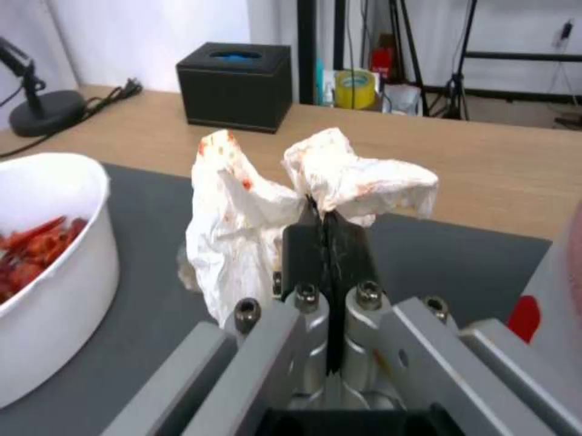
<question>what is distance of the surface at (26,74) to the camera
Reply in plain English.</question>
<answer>Seen from the camera, the surface at (26,74) lies at a depth of 0.616 m.</answer>
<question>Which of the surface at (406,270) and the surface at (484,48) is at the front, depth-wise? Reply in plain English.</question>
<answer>Of the surface at (406,270) and the surface at (484,48), the one in front from the camera's view is the surface at (406,270).</answer>
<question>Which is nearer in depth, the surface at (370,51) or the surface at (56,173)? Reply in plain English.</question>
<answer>The nearer to the camera, of the surface at (370,51) and the surface at (56,173), is the surface at (56,173).</answer>
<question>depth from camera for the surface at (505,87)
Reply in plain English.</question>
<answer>Looking through the camera, the surface at (505,87) is about 2.423 m away.</answer>
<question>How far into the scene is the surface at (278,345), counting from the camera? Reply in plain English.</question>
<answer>Along the camera's viewing axis, the surface at (278,345) is 0.072 m out.</answer>
